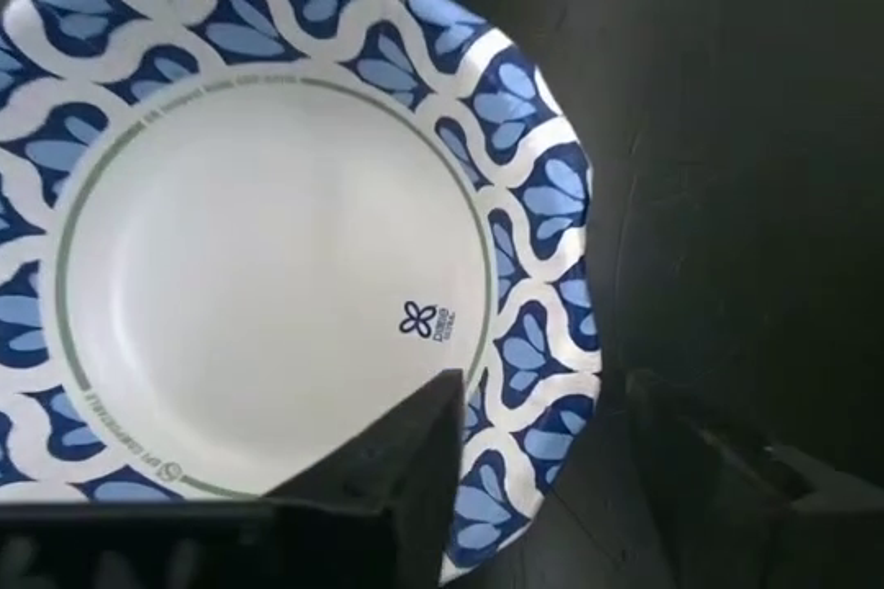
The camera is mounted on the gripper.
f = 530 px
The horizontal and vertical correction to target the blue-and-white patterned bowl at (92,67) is 121 millimetres left and 66 millimetres up.
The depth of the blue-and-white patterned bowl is 142 millimetres.
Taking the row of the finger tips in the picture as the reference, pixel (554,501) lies below it.
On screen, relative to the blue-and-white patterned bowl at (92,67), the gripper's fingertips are lower.
